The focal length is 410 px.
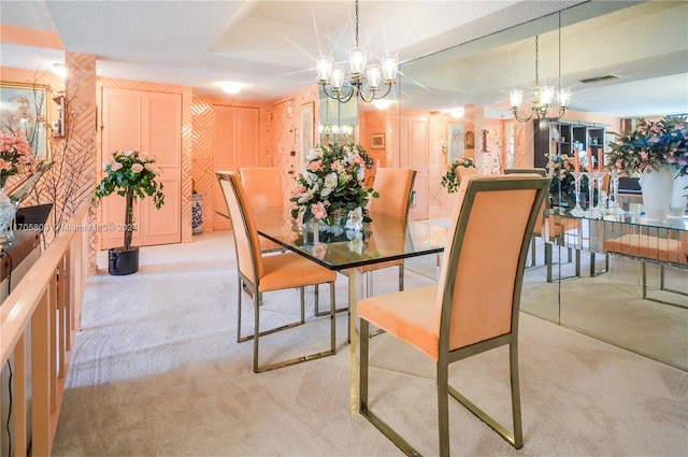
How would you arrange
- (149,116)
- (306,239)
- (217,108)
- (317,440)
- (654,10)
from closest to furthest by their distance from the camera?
(317,440), (306,239), (654,10), (149,116), (217,108)

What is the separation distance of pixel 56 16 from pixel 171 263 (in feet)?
8.27

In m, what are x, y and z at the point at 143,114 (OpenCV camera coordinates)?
(-2.75, -1.56, 5.68)

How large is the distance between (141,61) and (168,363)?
12.1ft

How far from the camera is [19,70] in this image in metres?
4.99

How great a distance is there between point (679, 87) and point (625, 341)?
5.14 ft

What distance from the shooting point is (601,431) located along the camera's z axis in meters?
1.67

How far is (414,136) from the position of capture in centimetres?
456

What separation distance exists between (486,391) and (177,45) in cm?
396

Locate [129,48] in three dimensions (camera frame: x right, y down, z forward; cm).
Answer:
(-211, -176, 407)

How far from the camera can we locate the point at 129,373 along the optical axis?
84.7 inches

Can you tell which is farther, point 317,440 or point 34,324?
point 317,440

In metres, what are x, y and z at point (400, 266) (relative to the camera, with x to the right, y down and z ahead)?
(0.40, 0.26, 2.91)

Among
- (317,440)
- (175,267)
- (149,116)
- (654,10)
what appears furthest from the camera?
(149,116)

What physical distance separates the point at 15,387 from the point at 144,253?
450 cm

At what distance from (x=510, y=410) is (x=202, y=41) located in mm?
3841

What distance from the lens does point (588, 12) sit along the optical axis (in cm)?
286

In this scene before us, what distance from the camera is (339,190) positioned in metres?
2.40

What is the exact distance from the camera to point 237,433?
1.66 meters

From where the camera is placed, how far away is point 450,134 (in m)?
4.11

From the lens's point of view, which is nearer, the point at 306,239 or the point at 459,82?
the point at 306,239

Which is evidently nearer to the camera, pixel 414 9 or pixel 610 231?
pixel 610 231

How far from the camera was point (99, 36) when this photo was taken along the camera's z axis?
12.1 ft
